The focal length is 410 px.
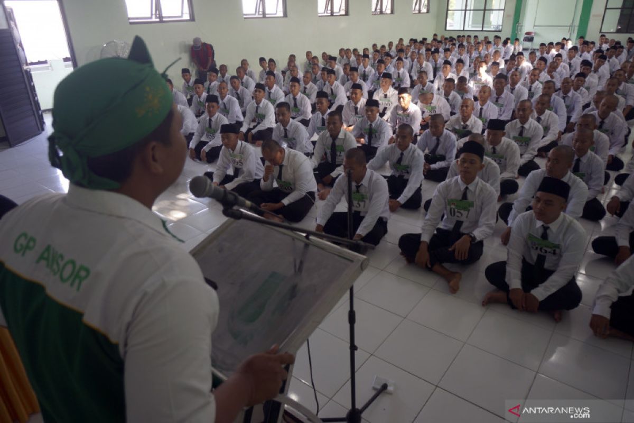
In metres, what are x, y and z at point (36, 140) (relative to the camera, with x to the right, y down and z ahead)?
(-5.54, -1.40, 8.04)

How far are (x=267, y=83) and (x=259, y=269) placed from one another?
794 cm

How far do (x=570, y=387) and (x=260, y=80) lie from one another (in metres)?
10.5

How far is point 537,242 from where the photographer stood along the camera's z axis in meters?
3.02

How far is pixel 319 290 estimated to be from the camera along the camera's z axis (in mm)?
1225

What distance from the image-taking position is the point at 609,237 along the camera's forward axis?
3.58m

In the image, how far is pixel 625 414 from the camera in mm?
2184

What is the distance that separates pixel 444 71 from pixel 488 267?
7226 millimetres

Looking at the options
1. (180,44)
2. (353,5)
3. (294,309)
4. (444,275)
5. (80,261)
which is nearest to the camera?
(80,261)

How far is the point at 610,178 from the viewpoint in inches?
212

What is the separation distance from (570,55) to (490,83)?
3631 millimetres

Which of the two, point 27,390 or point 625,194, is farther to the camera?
point 625,194

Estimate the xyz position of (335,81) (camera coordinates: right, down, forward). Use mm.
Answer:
(415, -2873, 9016)

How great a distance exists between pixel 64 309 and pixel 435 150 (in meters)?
5.39

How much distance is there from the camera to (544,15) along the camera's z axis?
16.8 meters

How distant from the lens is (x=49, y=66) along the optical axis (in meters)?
10.1

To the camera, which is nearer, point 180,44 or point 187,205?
point 187,205

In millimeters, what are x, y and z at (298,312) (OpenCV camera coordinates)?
(-56, 300, 1205)

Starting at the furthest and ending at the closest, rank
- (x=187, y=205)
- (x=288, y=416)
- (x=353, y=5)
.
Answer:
(x=353, y=5) → (x=187, y=205) → (x=288, y=416)

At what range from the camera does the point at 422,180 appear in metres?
4.98

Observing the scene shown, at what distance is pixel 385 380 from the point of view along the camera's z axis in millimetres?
2391

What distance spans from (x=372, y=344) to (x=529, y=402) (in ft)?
3.11

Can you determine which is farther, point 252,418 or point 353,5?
point 353,5
